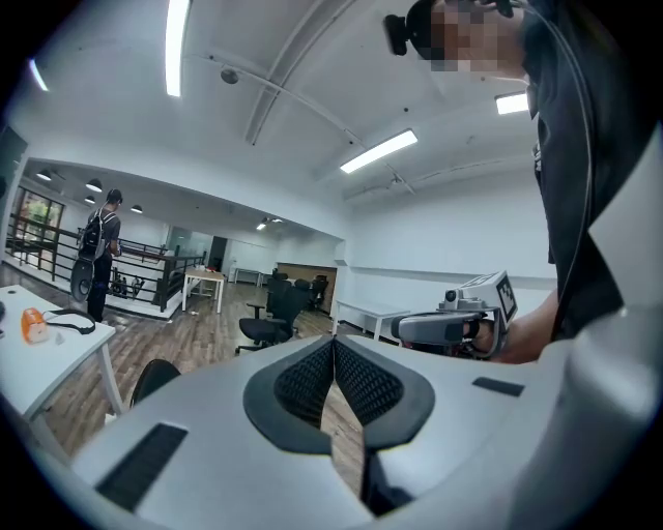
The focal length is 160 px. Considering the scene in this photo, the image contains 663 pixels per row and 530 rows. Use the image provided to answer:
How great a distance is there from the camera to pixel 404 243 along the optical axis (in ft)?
9.156

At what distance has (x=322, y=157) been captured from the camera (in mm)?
2763

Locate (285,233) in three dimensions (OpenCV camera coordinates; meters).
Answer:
(-1.764, -0.982, 5.808)

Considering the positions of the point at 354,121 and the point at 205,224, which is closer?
the point at 354,121

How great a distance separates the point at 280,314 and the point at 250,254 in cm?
431.1

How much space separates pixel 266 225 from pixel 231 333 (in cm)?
445.5

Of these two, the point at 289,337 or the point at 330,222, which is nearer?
the point at 289,337

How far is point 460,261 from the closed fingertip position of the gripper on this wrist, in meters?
2.727

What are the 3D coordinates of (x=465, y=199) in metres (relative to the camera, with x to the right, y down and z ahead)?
(2.192, -0.978, 1.995)

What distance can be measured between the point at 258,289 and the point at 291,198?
4.108 metres

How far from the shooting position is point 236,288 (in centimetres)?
542.6

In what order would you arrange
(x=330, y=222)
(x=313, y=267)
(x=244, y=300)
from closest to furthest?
(x=330, y=222), (x=244, y=300), (x=313, y=267)

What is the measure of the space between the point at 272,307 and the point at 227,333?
844 millimetres

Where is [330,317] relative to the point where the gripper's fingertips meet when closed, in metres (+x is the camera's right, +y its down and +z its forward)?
(-0.020, 1.477, 3.824)

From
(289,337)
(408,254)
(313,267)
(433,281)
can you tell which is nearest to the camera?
(289,337)

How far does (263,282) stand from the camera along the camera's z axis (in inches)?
227.67

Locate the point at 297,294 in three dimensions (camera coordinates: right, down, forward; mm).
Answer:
(-431, 457, 1947)

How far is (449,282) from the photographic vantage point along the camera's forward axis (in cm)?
212.0

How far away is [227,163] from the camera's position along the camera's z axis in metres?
2.178

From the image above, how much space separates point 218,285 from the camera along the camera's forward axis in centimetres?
368.4

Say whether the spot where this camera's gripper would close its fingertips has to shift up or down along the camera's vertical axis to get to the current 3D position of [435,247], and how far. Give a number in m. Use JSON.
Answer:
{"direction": "up", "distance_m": 0.238}

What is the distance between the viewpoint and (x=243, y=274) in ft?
18.132

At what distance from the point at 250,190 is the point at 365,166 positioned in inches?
85.37

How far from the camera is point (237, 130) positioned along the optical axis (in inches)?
82.77

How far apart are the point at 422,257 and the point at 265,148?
3588 millimetres

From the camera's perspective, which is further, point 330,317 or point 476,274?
point 330,317

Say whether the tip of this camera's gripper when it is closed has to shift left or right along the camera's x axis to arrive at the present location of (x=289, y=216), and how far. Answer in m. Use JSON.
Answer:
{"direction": "left", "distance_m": 0.837}
